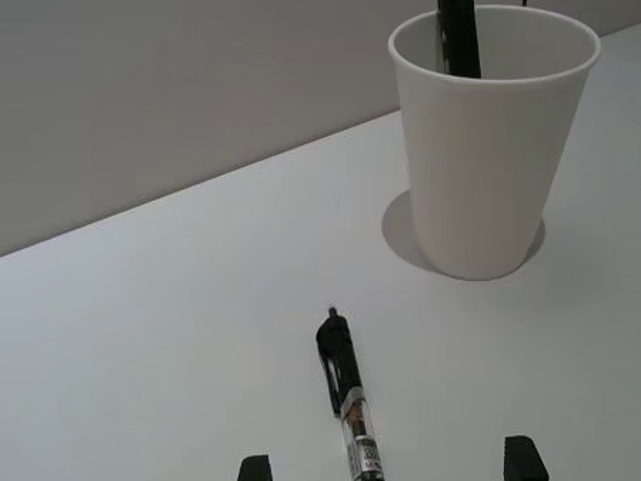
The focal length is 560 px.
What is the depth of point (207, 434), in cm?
23.8
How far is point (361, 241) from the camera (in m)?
0.328
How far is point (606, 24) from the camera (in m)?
0.536
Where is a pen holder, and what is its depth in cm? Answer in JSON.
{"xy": [491, 143], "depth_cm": 23.1}
